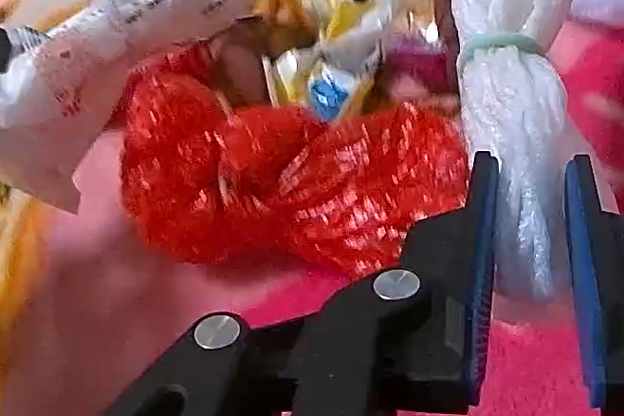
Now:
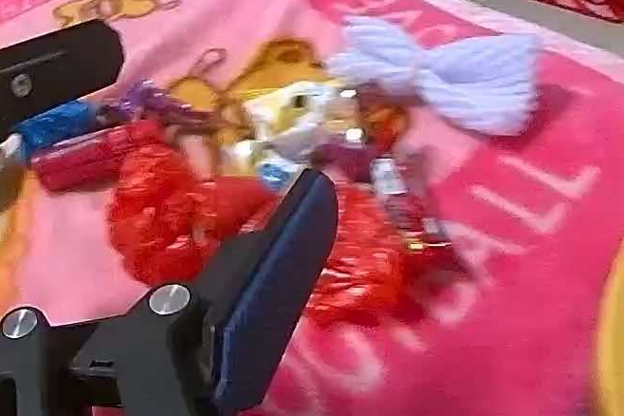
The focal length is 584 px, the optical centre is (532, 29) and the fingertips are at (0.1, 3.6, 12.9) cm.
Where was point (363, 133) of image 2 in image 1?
[442, 31]
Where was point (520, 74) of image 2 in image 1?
out of view
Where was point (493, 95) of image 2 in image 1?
out of view
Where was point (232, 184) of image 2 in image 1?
[267, 117]
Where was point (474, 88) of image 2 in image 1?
out of view
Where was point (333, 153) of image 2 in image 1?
[405, 59]
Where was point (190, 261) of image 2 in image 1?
[214, 225]
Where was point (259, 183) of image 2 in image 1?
[304, 111]
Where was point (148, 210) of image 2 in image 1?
[156, 162]
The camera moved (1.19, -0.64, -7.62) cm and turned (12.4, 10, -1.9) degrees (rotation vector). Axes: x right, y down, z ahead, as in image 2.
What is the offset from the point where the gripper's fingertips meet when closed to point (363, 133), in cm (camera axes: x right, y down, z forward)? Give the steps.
In image 1: (442, 31)
Lens distortion: too large to triangulate
Estimated depth ≈ 31.2 cm
Right of the camera ≈ -9.4 cm
Down from the camera ≈ 5.8 cm
From the fingertips = (right, down, depth) − fingertips = (-9.4, 5.8, 31.2) − (0.1, 3.6, 12.9) = (-9.5, 2.2, 18.3) cm
If I closed now, would that point be between the fingertips? no
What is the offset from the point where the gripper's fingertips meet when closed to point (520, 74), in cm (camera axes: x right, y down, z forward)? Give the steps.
In image 1: out of view, so can't triangulate
Estimated depth ≈ 32.7 cm
Right of the camera = (x − centre x) × depth / focal length = (520 − 532) × 32.7 / 584 = -0.7 cm
Down from the camera = (y − centre y) × depth / focal length = (74 − 29) × 32.7 / 584 = 2.5 cm
From the fingertips = (right, down, depth) − fingertips = (-0.7, 2.5, 32.7) − (0.1, 3.6, 12.9) = (-0.8, -1.1, 19.8) cm
If I closed now, would that point be between the fingertips? no
